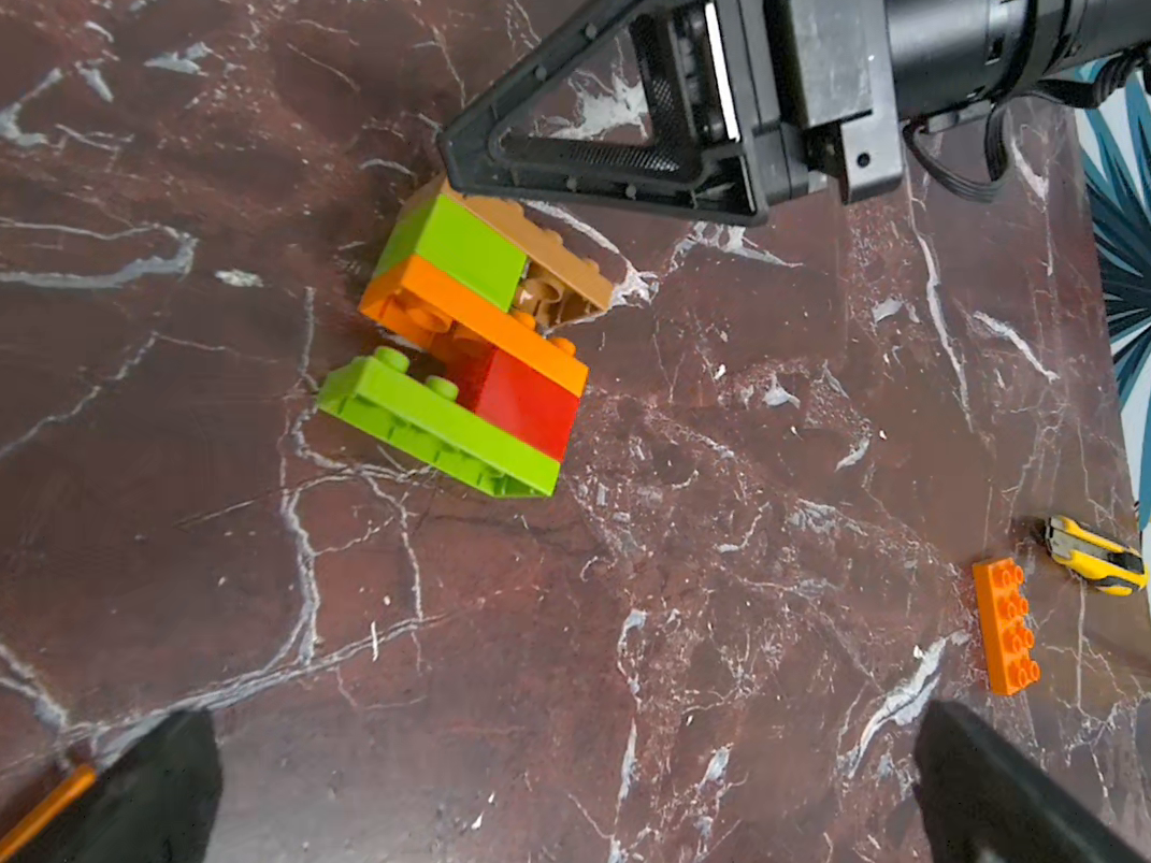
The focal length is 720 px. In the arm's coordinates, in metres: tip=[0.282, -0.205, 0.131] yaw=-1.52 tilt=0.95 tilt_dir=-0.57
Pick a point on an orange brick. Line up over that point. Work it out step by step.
Orange brick: pixel (1001, 605)
Going straight down, the gripper lands at: (269, 638)
Error right in the picture ≈ 0.386 m
Error up in the picture ≈ -0.013 m, ignoring height (the point only appears above the landing spot because of the viewpoint)
Picture right, in the arm's axes = (cos(yaw), sin(yaw)) = (cos(-1.52), sin(-1.52)) = (0.051, -0.999)
Picture up, in the arm's axes = (-sin(yaw), cos(yaw)) = (0.999, 0.051)
Move = error right × picture right + error up × picture up = 0.386 × (0.051, -0.999) + (-0.013) × (0.999, 0.051) = (0.007, -0.386) m
New position = tip + move = (0.282, -0.205) + (0.007, -0.386) = (0.289, -0.591) m
Length of the move = √(0.007² + (-0.386)²) = 0.386 m
Lined up before moving (within 0.02 m)? 0.386 ≥ 0.02, so no
